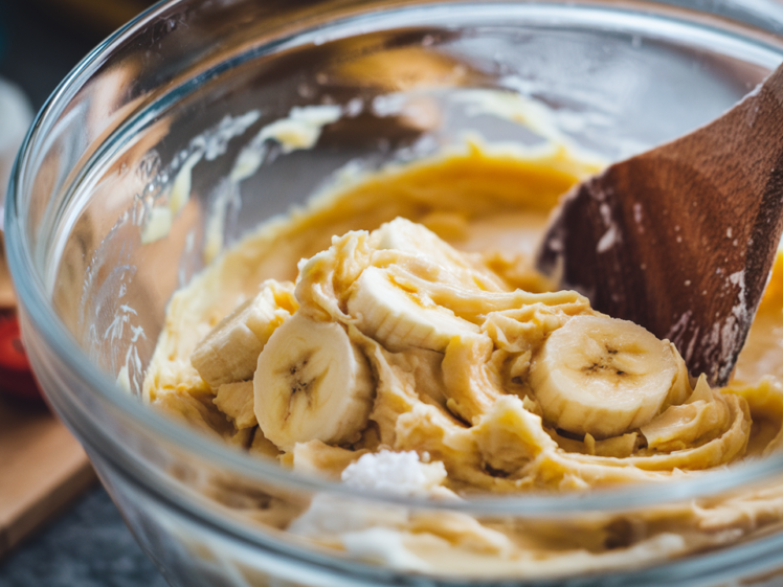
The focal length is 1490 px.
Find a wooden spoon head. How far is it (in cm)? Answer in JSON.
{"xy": [686, 232], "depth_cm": 34.8}
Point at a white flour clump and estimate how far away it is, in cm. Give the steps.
Position in the image: (397, 475)
Endpoints: (342, 470), (444, 479)
Span in pixels = sqrt((444 - 342)^2 + (479 - 470)^2) = 102 px
True span: about 1.9 cm
Depth = focal length * true span / span in pixels = 1490 * 1.9 / 102 = 27.8 cm
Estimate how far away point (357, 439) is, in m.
0.30
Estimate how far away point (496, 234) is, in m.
0.40
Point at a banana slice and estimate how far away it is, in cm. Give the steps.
Position in the image: (602, 376)
Endpoints: (531, 383), (678, 368)
Span in pixels = sqrt((678 - 531)^2 + (383 - 368)^2) = 148 px
True span: about 3.2 cm
Depth = focal length * true span / span in pixels = 1490 * 3.2 / 148 = 32.2 cm
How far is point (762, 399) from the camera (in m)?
0.33
